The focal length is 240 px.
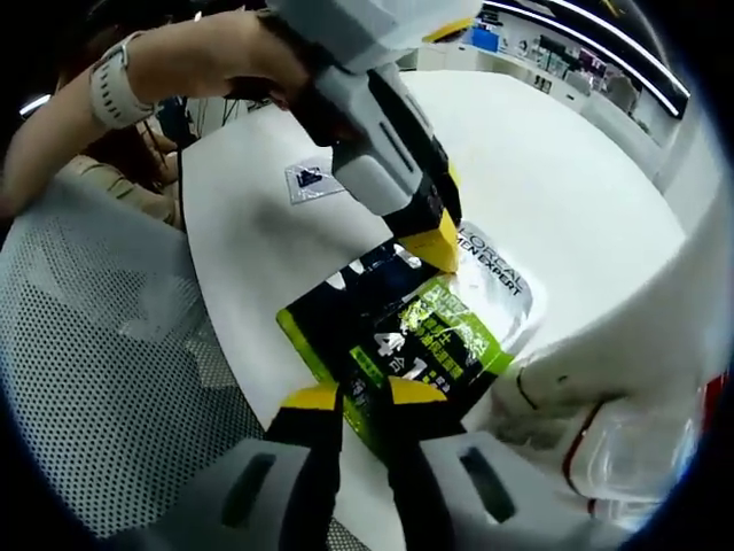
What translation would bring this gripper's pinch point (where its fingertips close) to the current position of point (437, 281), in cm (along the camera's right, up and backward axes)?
(3.5, 5.1, -2.0)

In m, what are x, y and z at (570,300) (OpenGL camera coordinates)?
(0.163, -0.021, -0.139)

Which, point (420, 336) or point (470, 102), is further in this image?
point (470, 102)

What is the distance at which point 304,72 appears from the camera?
66 millimetres

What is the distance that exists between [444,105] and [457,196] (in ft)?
0.912

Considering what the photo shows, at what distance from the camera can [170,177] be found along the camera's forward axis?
447mm

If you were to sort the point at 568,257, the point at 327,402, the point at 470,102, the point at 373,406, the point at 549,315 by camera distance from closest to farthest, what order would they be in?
the point at 327,402
the point at 373,406
the point at 549,315
the point at 568,257
the point at 470,102

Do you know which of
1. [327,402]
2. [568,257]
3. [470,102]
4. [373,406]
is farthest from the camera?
[470,102]

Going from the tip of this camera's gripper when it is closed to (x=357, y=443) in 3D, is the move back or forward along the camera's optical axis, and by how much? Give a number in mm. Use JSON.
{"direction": "back", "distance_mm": 23}

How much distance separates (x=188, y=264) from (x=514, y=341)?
261 millimetres

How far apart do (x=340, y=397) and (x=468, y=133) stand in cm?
32.0

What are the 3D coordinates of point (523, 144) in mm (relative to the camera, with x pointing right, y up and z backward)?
(228, 187, -254)

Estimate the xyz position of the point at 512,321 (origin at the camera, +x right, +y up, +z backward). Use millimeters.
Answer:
(95, -31, -132)

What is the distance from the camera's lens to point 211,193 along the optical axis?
210 mm

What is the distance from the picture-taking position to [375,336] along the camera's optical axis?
0.433ft

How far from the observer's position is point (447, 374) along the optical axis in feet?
0.389

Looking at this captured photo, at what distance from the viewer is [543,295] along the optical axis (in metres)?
0.141

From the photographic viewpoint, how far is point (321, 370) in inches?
4.89

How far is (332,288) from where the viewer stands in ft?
0.488

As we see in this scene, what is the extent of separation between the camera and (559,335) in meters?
0.126

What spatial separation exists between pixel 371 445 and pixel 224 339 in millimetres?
111

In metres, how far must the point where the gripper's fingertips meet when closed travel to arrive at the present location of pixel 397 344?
0.017

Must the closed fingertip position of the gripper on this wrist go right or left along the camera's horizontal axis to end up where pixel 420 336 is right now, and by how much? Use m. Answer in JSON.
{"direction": "right", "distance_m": 0.020}

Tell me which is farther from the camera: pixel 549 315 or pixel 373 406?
pixel 549 315

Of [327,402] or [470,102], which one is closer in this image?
[327,402]

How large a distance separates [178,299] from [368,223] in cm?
16.6
